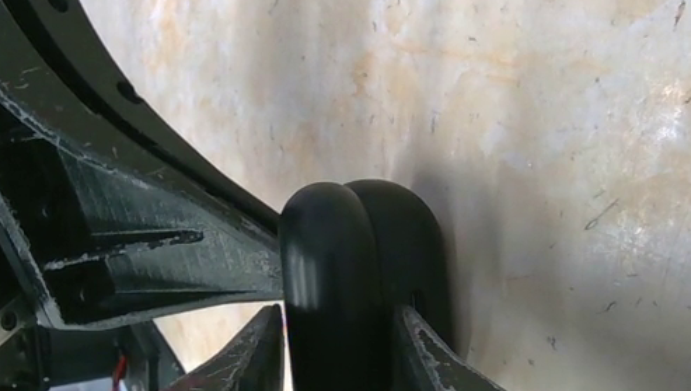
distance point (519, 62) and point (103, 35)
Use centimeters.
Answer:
50.1 centimeters
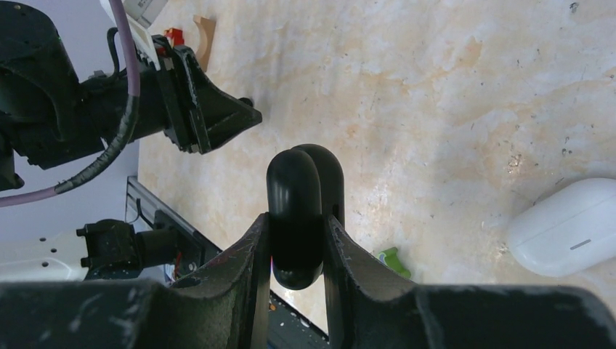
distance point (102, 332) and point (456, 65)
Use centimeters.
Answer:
25.3 centimeters
